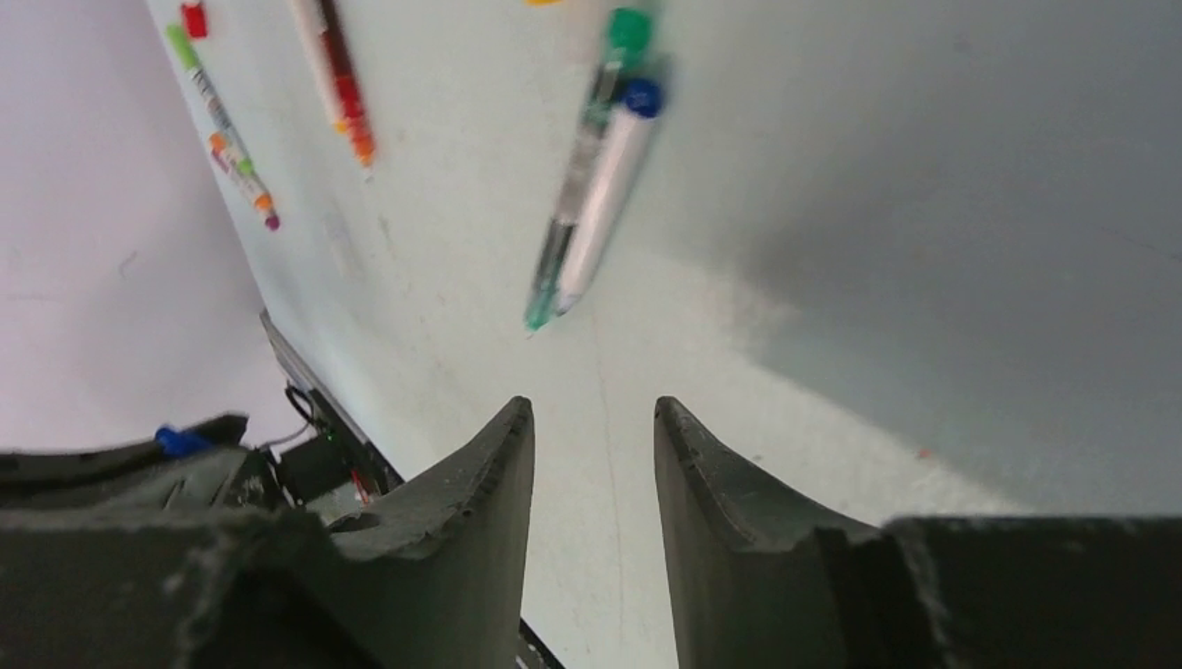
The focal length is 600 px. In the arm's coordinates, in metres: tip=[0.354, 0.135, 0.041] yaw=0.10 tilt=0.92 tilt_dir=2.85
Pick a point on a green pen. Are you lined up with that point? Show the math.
Green pen: at (629, 27)
Going straight down, the gripper lands at: (687, 356)
Error right in the image: about -0.017 m
Error up in the image: about 0.081 m
Image right, in the arm's axes = (cos(yaw), sin(yaw)) = (cos(0.10), sin(0.10)) = (0.995, 0.100)
Image up, in the arm's axes = (-sin(yaw), cos(yaw)) = (-0.100, 0.995)
Move = error right * image right + error up * image up = -0.017 * (0.995, 0.100) + 0.081 * (-0.100, 0.995) = (-0.025, 0.079) m
Goal = tip + move = (0.354, 0.135) + (-0.025, 0.079) = (0.329, 0.214) m
Distance to move = sqrt((-0.025)^2 + 0.079^2) = 0.083 m
Lined up (within 0.02 m)? 0.083 >= 0.02, so no
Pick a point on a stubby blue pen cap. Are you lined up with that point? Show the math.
Stubby blue pen cap: at (641, 101)
Going straight down, the gripper lands at: (687, 356)
Error right in the image: about -0.011 m
Error up in the image: about 0.066 m
Image right, in the arm's axes = (cos(yaw), sin(yaw)) = (cos(0.10), sin(0.10)) = (0.995, 0.100)
Image up, in the arm's axes = (-sin(yaw), cos(yaw)) = (-0.100, 0.995)
Move = error right * image right + error up * image up = -0.011 * (0.995, 0.100) + 0.066 * (-0.100, 0.995) = (-0.018, 0.065) m
Goal = tip + move = (0.354, 0.135) + (-0.018, 0.065) = (0.336, 0.200) m
Distance to move = sqrt((-0.018)^2 + 0.065^2) = 0.067 m
Lined up (within 0.02 m)? 0.067 >= 0.02, so no
